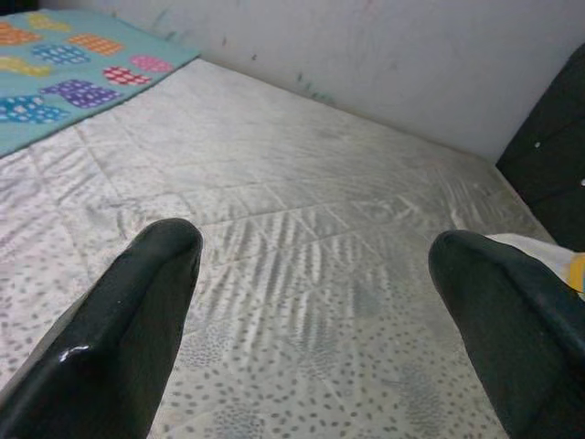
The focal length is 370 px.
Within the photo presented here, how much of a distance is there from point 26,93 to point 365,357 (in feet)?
2.803

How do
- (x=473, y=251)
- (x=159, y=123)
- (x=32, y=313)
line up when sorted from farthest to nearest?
(x=159, y=123) → (x=32, y=313) → (x=473, y=251)

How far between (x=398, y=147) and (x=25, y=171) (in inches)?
40.67

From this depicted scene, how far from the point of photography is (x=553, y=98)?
122.8cm

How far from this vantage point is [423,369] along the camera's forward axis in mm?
534

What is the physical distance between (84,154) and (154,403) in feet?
2.402

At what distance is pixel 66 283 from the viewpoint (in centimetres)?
46.7

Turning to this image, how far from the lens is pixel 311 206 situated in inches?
31.13

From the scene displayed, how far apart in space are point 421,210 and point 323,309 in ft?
1.612

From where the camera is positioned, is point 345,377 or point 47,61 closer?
point 345,377

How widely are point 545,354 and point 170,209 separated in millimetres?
635

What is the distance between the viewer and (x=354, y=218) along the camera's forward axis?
80.6cm

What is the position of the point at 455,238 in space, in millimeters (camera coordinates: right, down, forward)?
(40, 5, 95)

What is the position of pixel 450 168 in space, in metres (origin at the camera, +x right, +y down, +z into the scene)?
(0.510, -0.164, 1.242)

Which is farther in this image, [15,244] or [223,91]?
[223,91]

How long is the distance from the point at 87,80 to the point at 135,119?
20.5 cm

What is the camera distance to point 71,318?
6.1 cm

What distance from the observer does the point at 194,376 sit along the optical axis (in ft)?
1.382

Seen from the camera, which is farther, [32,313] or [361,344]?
[361,344]

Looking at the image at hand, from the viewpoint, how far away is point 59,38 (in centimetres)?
105.5

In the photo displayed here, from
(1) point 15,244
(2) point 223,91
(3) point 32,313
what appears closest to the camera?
(3) point 32,313

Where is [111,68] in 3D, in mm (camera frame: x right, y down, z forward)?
(-513, -413, 1018)

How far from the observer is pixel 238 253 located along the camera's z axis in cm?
60.5
